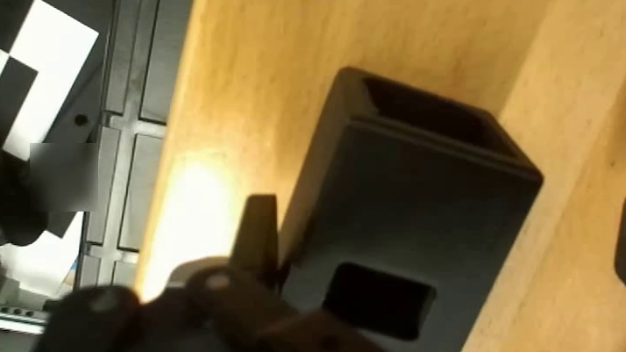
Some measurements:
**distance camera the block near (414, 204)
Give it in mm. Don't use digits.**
one hundred forty millimetres

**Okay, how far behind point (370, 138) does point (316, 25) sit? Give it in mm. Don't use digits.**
thirty-two millimetres

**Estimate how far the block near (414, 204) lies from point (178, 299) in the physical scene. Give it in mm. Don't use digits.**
fifty-three millimetres

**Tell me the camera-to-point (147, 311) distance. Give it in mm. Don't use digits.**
one hundred seventeen millimetres

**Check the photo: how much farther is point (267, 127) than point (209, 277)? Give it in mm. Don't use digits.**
sixty millimetres

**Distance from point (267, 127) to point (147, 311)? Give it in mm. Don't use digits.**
seventy-three millimetres

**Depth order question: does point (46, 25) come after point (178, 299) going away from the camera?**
yep

